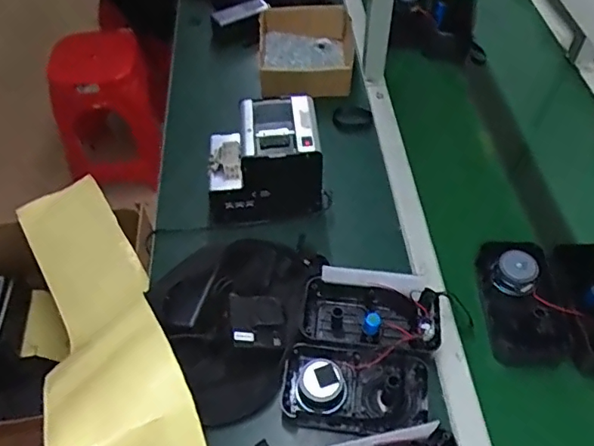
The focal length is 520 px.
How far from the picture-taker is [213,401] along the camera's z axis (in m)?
0.654

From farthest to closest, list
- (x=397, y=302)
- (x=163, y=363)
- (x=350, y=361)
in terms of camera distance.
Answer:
(x=397, y=302), (x=350, y=361), (x=163, y=363)

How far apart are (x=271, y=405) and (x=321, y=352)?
91 millimetres

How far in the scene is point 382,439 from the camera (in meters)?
0.575

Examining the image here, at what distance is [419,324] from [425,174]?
0.300 metres

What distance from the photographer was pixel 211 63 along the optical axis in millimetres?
1040

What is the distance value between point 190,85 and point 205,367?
568 millimetres

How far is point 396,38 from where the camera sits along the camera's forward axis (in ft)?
3.482

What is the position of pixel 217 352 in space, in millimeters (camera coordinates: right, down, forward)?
(-101, 164, 660)

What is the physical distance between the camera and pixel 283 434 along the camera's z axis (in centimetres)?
65.0

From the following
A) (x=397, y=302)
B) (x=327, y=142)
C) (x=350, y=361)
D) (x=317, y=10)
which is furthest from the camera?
(x=317, y=10)

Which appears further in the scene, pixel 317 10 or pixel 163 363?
pixel 317 10

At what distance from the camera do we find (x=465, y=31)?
1092mm

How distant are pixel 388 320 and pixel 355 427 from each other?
159 mm

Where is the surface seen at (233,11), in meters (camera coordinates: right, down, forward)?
(-0.136, -0.449, 1.108)

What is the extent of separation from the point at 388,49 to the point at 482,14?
0.517 m

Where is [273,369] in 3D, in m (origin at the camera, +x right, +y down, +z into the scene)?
(-0.029, 0.186, 0.663)

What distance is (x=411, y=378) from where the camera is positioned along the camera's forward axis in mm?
664

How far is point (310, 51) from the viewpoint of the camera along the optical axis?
105.8 centimetres

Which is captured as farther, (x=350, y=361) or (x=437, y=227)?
(x=437, y=227)

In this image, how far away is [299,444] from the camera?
641 mm

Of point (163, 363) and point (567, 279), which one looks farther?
point (567, 279)

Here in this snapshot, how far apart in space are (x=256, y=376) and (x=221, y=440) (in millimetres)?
86
